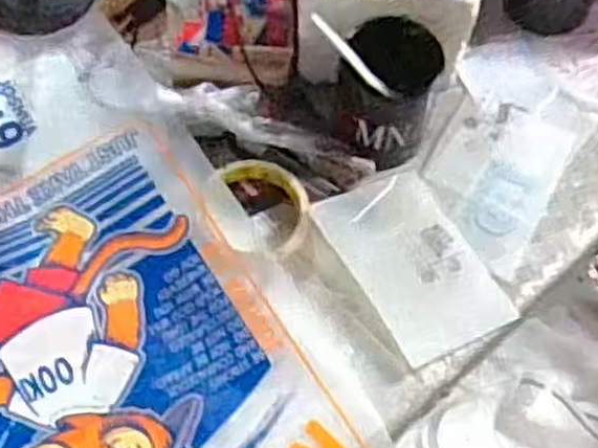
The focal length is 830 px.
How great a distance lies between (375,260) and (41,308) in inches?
10.37

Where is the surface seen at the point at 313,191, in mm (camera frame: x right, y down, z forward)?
(12, -27, 680)

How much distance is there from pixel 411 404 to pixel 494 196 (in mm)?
200

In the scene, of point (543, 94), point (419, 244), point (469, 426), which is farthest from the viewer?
point (469, 426)

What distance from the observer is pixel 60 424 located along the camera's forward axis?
1.928ft

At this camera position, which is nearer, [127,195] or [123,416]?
[123,416]

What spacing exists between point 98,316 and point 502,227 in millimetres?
335

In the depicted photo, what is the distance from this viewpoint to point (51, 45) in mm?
763

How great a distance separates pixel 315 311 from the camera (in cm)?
63.9

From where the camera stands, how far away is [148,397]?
60.2 centimetres

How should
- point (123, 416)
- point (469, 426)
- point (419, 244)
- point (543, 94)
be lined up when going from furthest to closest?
point (469, 426) → point (543, 94) → point (419, 244) → point (123, 416)

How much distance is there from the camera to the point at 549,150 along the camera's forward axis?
73.3 centimetres

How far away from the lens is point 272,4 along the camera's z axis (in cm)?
73.5

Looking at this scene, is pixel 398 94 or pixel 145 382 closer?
pixel 145 382

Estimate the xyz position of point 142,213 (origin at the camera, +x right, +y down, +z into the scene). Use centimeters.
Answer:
(-12.7, -0.9, 67.1)

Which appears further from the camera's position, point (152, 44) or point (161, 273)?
point (152, 44)

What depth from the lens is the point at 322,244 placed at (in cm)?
66.3

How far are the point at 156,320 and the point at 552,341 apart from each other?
54.7 cm

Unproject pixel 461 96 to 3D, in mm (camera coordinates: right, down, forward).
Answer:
(145, -113, 754)

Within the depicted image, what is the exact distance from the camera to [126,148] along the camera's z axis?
0.696m

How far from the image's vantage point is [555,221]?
69.4 cm

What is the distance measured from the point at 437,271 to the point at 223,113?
0.215 meters

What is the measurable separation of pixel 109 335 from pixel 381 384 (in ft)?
0.693
